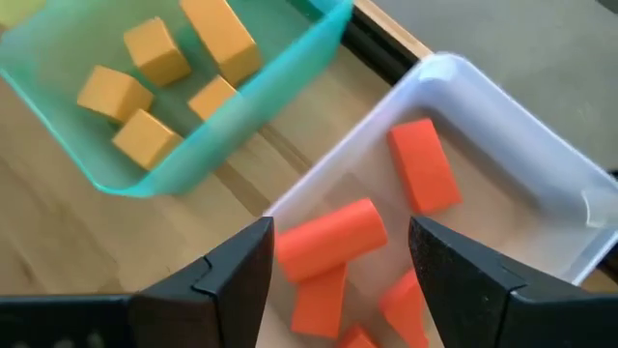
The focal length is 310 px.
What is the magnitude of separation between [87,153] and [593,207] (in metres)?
0.280

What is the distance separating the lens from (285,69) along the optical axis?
0.611 feet

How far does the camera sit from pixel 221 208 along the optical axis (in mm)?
224

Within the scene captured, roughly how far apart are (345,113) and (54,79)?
0.202 metres

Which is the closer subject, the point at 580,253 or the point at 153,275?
the point at 580,253

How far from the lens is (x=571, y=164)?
0.164m

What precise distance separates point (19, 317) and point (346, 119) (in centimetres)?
21.7

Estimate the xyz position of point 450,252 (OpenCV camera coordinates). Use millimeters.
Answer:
(34, 19, 78)

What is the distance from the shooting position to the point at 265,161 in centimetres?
23.1

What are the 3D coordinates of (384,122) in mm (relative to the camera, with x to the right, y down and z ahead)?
(50, -37, 220)

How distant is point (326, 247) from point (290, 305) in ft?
0.235

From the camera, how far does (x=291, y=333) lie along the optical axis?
0.216 meters

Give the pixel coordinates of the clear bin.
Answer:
[502, 97]

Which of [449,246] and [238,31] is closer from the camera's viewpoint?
[449,246]

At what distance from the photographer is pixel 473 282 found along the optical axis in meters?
0.069

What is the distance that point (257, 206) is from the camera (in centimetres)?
22.3

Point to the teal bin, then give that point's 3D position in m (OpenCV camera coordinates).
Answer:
(193, 165), at (-0.075, -0.006, 0.193)

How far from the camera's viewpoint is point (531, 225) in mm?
213

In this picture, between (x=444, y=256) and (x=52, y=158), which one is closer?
(x=444, y=256)
